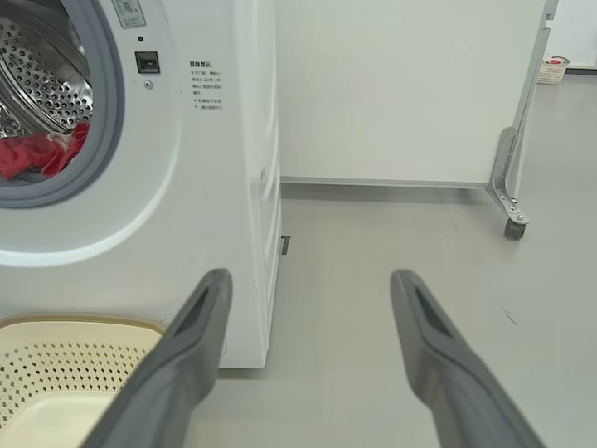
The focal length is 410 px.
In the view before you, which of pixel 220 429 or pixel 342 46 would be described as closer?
pixel 220 429

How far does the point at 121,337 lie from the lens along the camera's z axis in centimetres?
56.5

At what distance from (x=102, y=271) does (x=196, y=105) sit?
261 mm

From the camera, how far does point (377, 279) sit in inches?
35.54

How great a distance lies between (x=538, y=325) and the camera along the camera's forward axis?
765mm

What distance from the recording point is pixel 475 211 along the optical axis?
119.4 centimetres

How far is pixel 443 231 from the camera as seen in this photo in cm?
109.7

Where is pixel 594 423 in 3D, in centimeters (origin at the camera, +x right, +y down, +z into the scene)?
(44.9, 29.9, 56.9)

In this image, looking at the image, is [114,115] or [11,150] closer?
[114,115]

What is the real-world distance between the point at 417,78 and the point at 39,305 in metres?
0.945

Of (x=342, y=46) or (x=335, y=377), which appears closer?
(x=335, y=377)

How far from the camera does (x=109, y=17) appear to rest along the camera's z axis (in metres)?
0.419

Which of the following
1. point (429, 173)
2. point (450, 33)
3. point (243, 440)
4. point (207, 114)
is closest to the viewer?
point (207, 114)

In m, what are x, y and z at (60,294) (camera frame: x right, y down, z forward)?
(-0.334, 0.097, 0.553)

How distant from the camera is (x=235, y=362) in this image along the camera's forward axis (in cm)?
63.0

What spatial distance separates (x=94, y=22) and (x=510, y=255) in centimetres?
95.6

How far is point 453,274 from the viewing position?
91.9 centimetres

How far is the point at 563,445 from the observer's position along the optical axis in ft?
1.762

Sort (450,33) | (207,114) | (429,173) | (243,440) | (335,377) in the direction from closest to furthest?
(207,114) → (243,440) → (335,377) → (450,33) → (429,173)

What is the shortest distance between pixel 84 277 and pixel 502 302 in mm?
779

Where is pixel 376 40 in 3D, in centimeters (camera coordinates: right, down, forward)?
(18.4, -43.0, 101.0)

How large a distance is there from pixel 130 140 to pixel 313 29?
0.679 metres

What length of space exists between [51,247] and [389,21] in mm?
862
